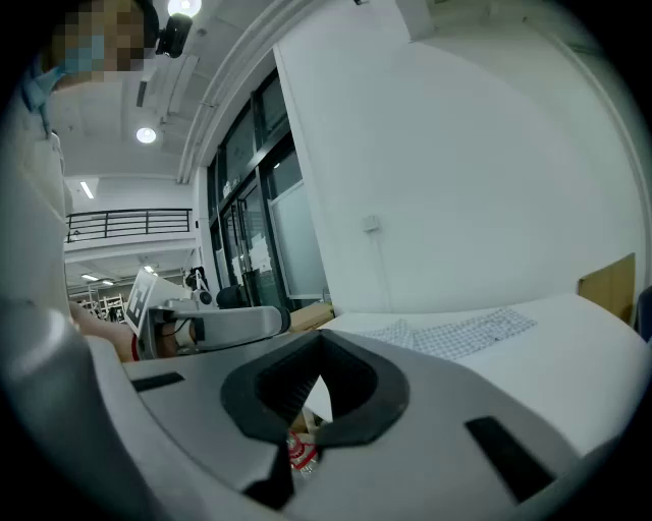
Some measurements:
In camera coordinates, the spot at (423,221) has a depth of 0.659 metres.
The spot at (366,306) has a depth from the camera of 0.888 metres.
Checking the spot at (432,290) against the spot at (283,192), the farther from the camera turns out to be the spot at (283,192).
